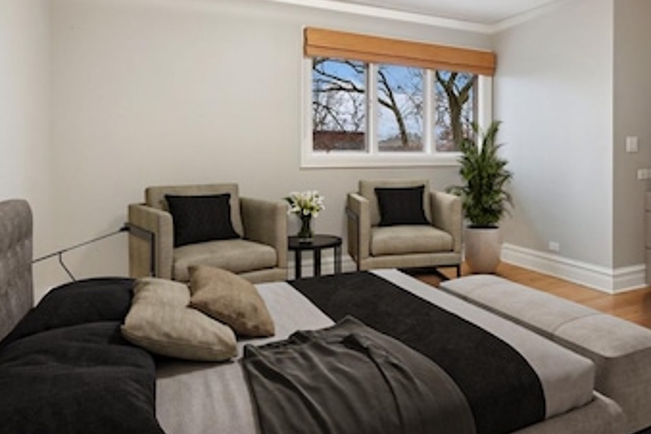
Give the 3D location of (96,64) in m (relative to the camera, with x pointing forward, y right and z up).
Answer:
(4.02, -1.64, 1.16)

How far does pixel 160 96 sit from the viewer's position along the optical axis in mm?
4185

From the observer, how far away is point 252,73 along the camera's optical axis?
14.4ft

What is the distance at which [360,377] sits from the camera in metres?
1.47

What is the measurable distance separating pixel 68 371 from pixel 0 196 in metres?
1.63

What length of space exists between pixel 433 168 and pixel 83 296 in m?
3.71

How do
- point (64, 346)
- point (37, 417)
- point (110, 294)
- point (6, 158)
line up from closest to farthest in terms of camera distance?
point (37, 417) → point (64, 346) → point (110, 294) → point (6, 158)

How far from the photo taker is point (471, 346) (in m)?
1.66

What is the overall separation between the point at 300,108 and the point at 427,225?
61.4 inches

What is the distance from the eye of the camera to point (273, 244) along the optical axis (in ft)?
12.3

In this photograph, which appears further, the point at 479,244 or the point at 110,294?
the point at 479,244

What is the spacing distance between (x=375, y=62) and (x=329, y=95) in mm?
542

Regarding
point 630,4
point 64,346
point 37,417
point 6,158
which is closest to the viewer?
point 37,417

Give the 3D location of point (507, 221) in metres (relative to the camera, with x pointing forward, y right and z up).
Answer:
(5.00, 1.92, -0.05)

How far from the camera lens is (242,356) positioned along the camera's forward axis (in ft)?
5.99

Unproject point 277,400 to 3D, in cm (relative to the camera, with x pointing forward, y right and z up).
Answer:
(143, -10, -47)

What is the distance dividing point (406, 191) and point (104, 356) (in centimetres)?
327

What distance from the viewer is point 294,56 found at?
4.48 m

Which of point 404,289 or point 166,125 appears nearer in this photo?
point 404,289

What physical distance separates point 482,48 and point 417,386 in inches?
179

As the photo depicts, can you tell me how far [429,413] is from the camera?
1345mm

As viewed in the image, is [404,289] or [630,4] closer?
[404,289]

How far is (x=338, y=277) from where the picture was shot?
2621 millimetres
